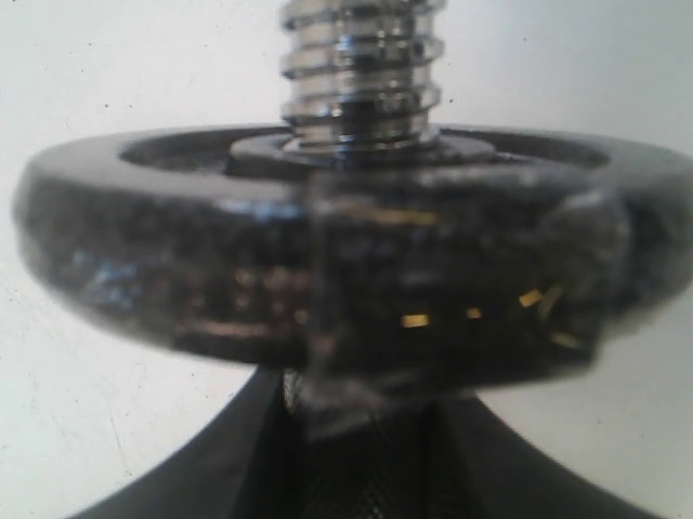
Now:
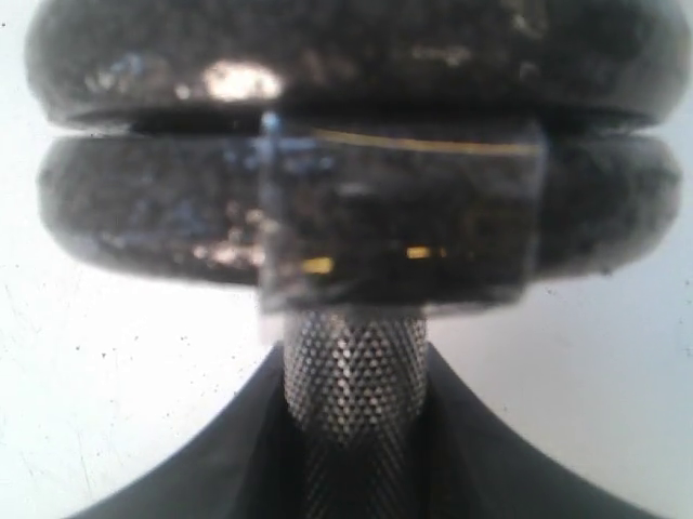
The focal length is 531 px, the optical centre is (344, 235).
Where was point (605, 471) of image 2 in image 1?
[616, 419]
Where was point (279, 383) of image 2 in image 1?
on the gripper
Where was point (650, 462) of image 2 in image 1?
[660, 409]
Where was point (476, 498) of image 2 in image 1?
on the gripper
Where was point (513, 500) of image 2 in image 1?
on the gripper
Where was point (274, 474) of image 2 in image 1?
on the gripper
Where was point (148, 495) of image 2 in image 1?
on the gripper
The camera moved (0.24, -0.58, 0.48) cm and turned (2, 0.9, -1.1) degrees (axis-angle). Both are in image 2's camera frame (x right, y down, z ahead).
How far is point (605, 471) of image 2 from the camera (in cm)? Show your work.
Same point in image 1: (616, 419)
Lens distortion: small
With the camera's turn undone = (616, 419) rotated by (-2, -0.9, 1.1) degrees = (605, 444)
Shift in y = 444 - 471 = -27 px
Pixels from centre = 444 - 235 = 209 px
Depth = (focal length * move down - pixels from centre * move ahead) / shift = (531 * (-0.58) - 209 * 0.48) / (-27) = (-307.98 - 100.32) / (-27) = -408.3 / (-27) = 15.1 cm
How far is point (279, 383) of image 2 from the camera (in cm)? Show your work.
Same point in image 1: it moves with the camera, so can't triangulate
Estimated depth ~ 9.3 cm
